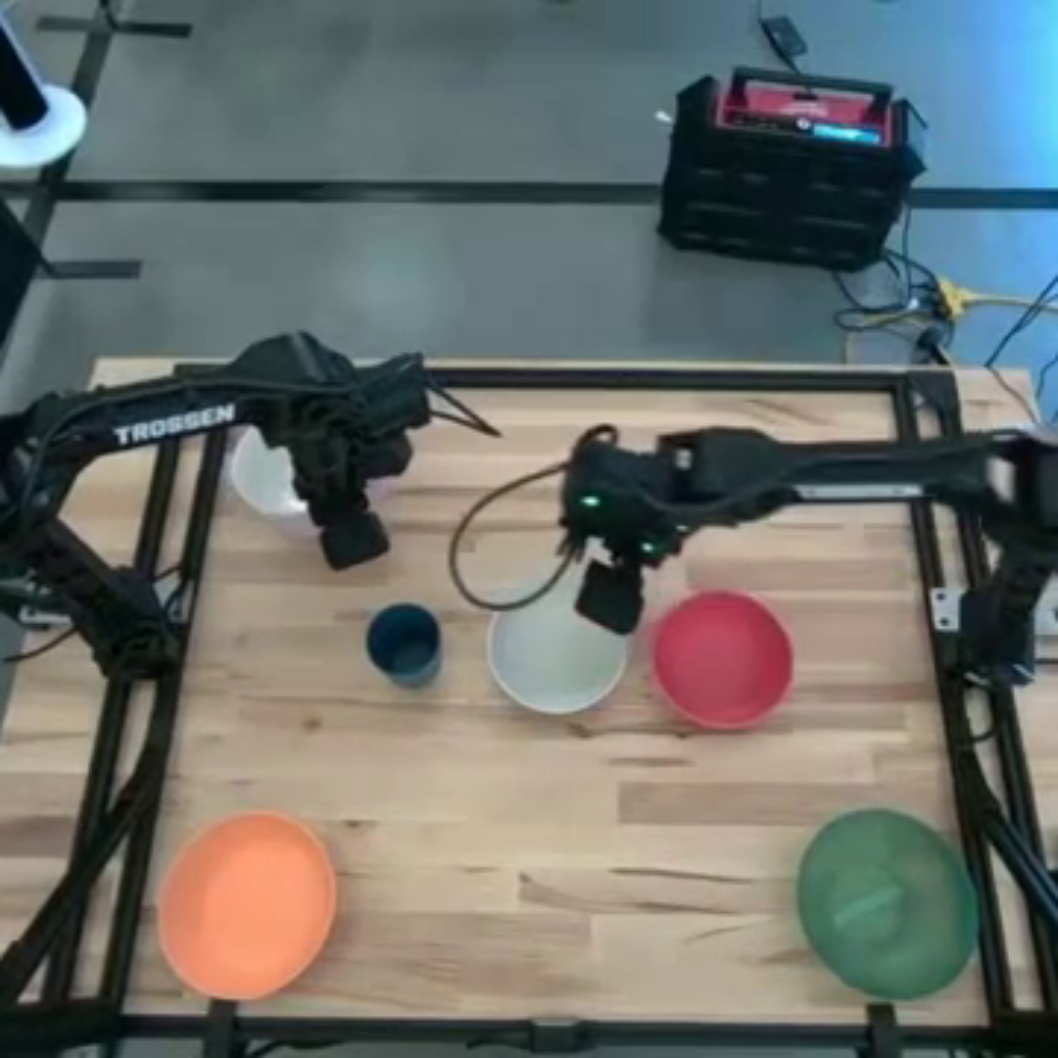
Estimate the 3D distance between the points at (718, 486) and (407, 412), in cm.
29.4
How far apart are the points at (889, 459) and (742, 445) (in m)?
0.113
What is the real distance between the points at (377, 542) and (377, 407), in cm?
13.6
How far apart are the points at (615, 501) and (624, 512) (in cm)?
1.7
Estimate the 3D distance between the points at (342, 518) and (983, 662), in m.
0.642
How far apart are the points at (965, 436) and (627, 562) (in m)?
0.330
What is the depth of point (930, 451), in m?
0.692
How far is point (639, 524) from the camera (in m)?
0.847
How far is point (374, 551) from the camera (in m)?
0.899
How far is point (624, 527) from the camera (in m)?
0.856
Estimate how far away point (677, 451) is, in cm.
79.5
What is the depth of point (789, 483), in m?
0.726
